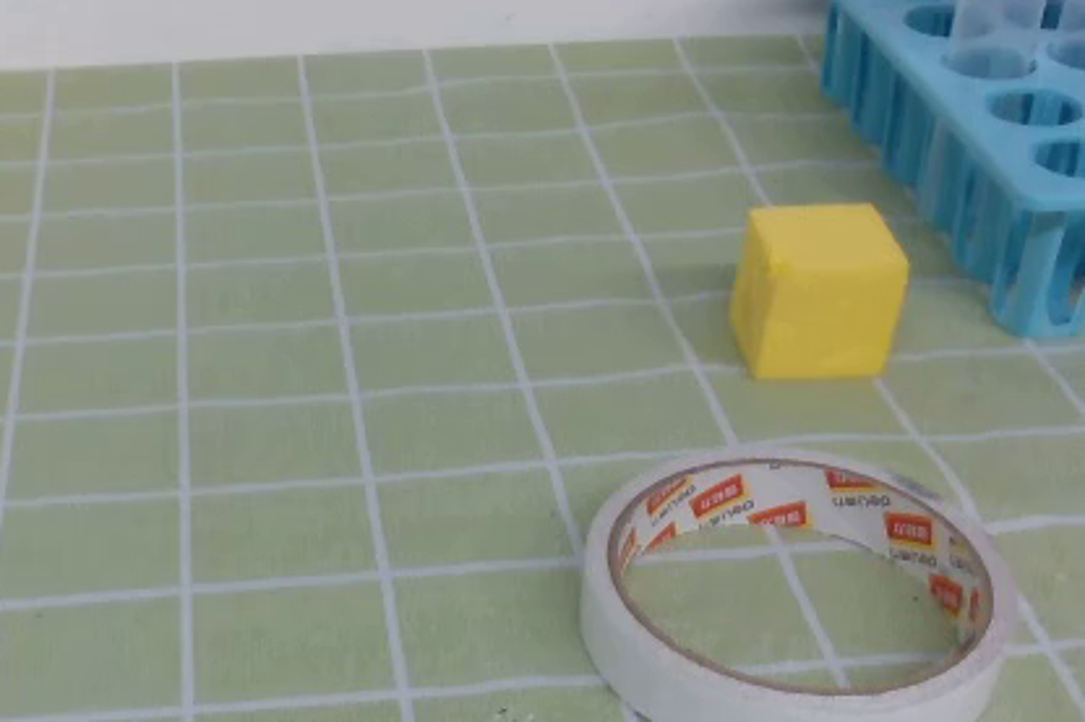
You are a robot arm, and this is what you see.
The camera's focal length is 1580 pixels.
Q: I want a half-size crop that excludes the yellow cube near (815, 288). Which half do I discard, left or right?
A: right
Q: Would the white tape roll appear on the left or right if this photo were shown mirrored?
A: left
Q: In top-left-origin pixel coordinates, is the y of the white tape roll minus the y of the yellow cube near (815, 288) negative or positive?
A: positive
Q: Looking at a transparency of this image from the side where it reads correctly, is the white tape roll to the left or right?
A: right
